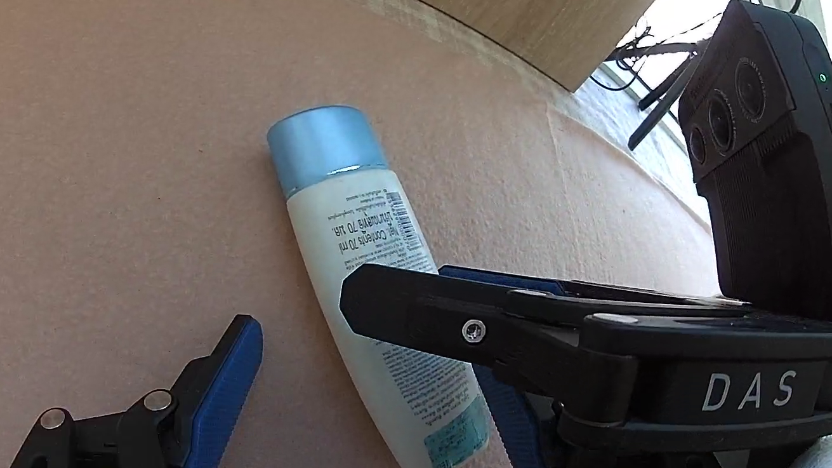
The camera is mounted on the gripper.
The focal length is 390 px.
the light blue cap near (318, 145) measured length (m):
0.04
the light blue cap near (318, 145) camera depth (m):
0.13
